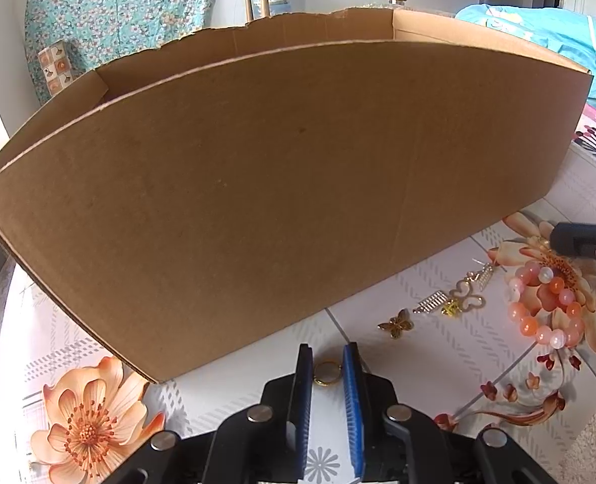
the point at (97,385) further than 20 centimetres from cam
no
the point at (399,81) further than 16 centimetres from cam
no
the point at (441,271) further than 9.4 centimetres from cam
yes
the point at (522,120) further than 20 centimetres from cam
no
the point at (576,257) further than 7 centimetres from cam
yes
